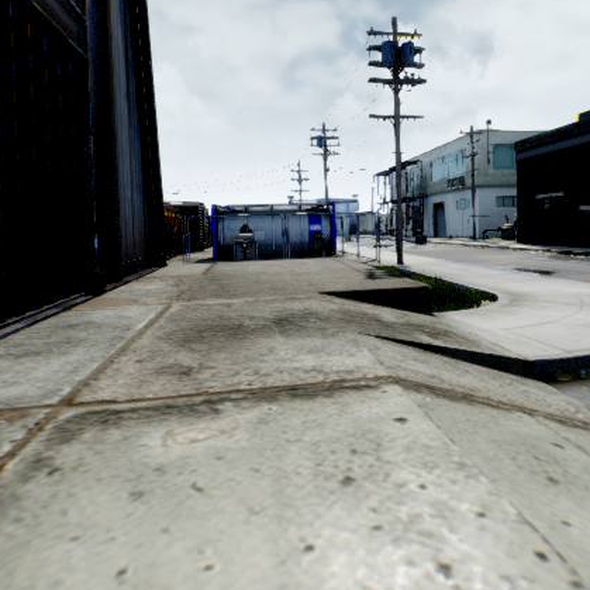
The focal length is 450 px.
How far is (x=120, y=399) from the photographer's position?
330cm

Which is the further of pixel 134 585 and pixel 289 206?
pixel 289 206

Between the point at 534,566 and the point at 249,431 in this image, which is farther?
the point at 249,431

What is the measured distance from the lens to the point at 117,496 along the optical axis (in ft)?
7.03

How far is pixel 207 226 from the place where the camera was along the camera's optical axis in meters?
40.6

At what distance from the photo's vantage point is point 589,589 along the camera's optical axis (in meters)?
1.44

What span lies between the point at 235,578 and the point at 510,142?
4494cm

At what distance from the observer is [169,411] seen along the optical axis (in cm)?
303

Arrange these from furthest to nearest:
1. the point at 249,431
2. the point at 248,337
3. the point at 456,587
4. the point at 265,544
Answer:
1. the point at 248,337
2. the point at 249,431
3. the point at 265,544
4. the point at 456,587

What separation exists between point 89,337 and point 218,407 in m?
2.83

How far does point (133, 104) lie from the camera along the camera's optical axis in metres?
12.3

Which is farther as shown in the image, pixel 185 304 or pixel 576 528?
pixel 185 304

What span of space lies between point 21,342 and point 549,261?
20.0m

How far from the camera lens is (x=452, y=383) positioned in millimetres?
3739

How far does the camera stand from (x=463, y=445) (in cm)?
237

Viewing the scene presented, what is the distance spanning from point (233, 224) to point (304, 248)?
13.9ft

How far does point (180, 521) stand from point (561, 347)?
5.36 m

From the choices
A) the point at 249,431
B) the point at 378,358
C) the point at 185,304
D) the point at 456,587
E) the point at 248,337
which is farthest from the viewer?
the point at 185,304

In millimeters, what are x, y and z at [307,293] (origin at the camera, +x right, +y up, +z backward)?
(241, 75, -7761)

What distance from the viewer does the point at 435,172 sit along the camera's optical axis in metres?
48.4

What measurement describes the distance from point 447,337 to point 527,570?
4384 millimetres

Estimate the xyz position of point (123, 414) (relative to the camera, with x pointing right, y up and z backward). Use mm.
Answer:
(-1054, -715, -3032)

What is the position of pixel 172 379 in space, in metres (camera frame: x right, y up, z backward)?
(-0.92, -0.61, -3.66)
